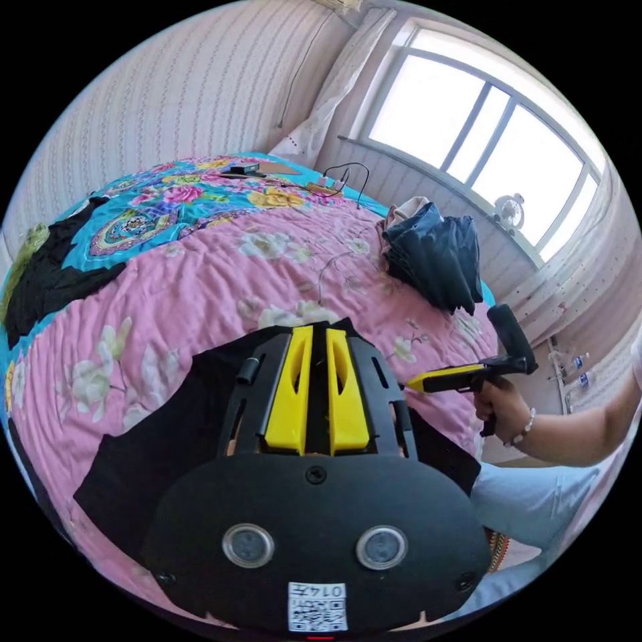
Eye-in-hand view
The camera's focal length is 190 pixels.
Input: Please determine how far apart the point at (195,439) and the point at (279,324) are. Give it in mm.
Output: Roughly 280 millimeters.
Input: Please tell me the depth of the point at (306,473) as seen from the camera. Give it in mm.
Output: Roughly 47 millimeters.
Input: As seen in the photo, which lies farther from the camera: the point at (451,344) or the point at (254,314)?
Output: The point at (451,344).
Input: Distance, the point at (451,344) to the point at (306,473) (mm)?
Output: Roughly 675 millimeters.
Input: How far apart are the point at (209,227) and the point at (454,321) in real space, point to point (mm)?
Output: Roughly 1000 millimeters.
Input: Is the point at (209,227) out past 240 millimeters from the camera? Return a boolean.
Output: True
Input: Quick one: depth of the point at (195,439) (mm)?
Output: Roughly 232 millimeters.
